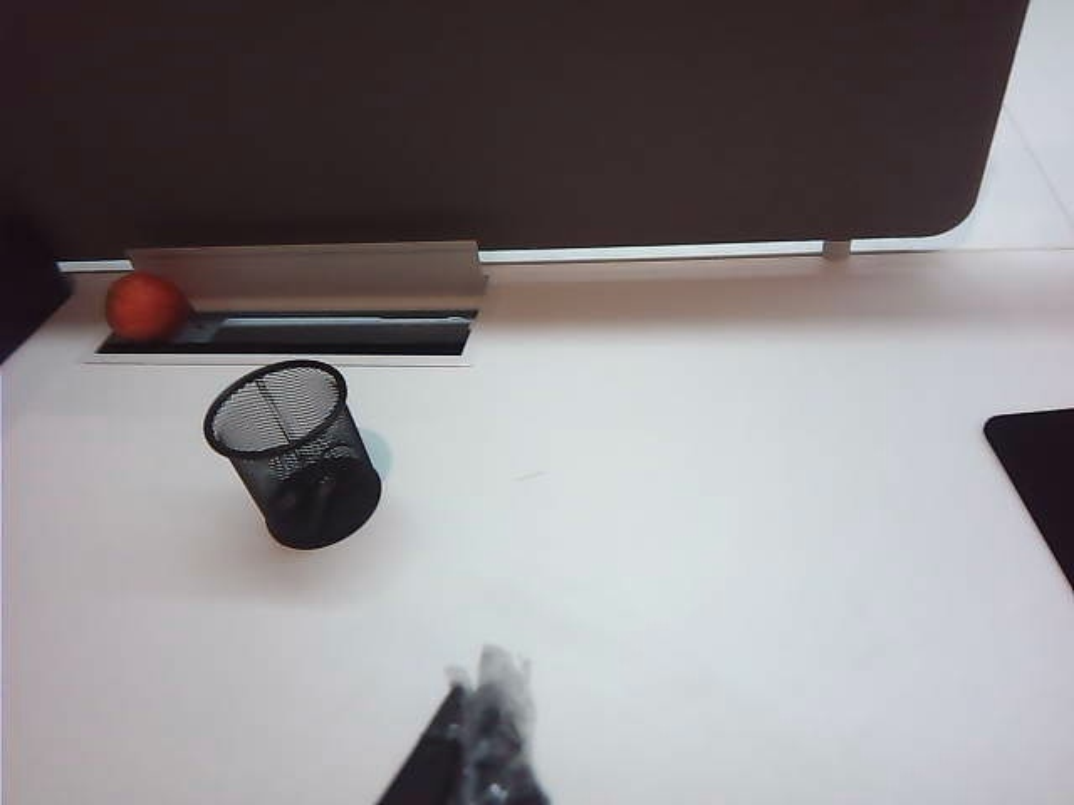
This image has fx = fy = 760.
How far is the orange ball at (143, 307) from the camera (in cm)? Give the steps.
Actual span ≈ 6.9 cm
Opposite edges: (117, 334), (170, 281)
Span in pixels = √((170 − 117)² + (334 − 281)²) = 75 px
Distance from the camera = focal length × actual span / span in pixels = 760 × 6.9 / 75 = 69.9 cm
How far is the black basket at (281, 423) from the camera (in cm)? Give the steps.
Actual span ≈ 12.8 cm
Opposite edges: (251, 373), (355, 529)
Span in pixels = √((355 − 251)² + (529 − 373)²) = 187 px
Distance from the camera = focal length × actual span / span in pixels = 760 × 12.8 / 187 = 52.0 cm
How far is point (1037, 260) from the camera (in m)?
0.651
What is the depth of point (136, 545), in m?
0.552
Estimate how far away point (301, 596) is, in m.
0.500
